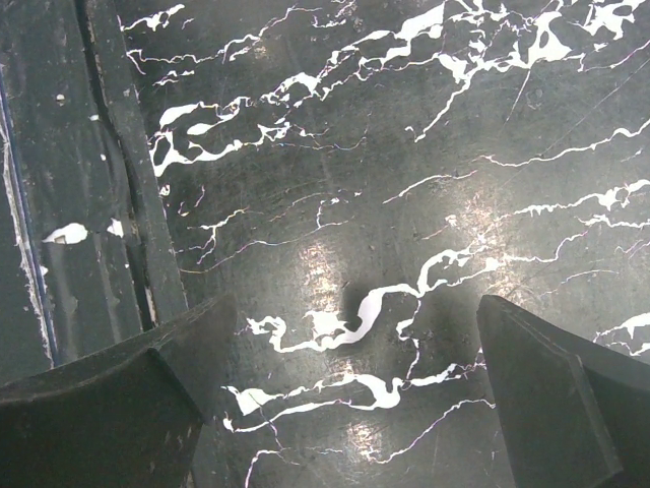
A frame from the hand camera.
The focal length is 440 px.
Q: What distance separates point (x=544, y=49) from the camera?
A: ~23.2 centimetres
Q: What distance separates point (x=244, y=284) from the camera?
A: ~26.2 centimetres
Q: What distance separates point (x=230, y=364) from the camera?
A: ~26.1 centimetres
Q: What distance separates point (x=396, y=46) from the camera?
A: ~25.1 centimetres
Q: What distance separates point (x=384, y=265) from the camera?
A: ~24.4 centimetres
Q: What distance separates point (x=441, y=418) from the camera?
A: ~23.1 centimetres
